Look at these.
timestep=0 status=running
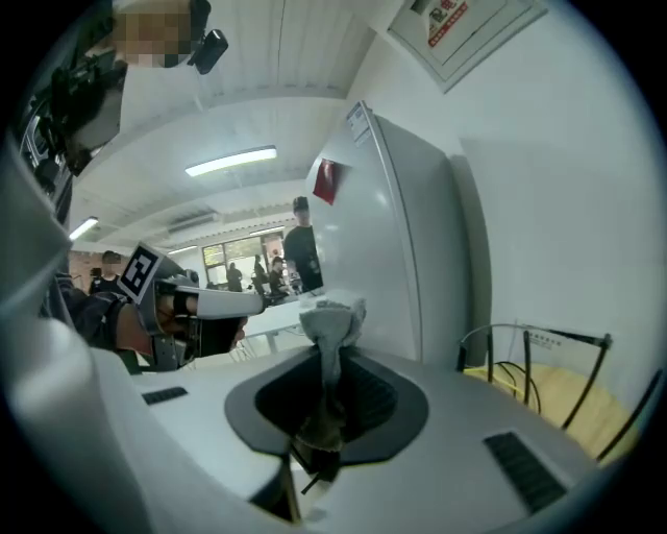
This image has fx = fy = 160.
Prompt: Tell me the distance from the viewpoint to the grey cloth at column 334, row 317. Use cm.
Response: 10.3

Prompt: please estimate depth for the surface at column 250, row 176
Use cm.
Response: 247.2

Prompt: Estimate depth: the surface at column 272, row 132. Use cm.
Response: 166.9

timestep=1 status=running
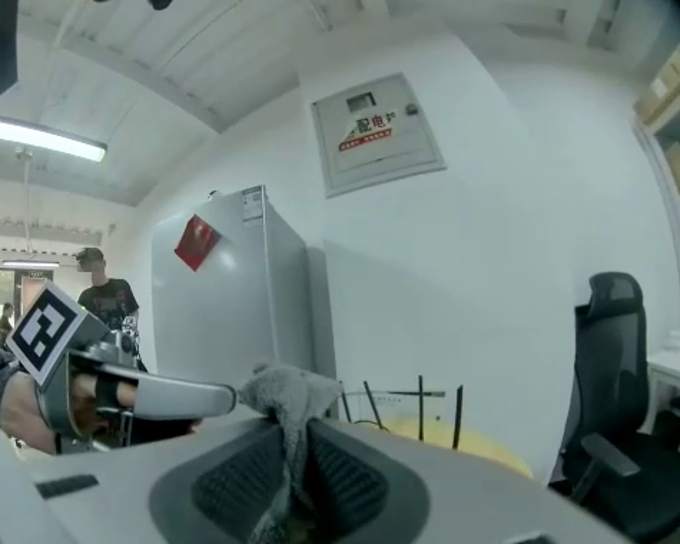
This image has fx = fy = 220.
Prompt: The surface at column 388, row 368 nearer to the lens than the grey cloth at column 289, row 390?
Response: nope

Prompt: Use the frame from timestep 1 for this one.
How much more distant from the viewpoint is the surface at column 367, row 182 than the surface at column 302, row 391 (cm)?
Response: 77.2

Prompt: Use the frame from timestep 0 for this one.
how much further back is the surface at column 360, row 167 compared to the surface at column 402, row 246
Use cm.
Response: 5.5

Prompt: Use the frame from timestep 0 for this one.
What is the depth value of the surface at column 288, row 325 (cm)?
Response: 87.4

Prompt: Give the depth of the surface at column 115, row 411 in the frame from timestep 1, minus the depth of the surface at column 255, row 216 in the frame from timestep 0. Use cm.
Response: -361.3

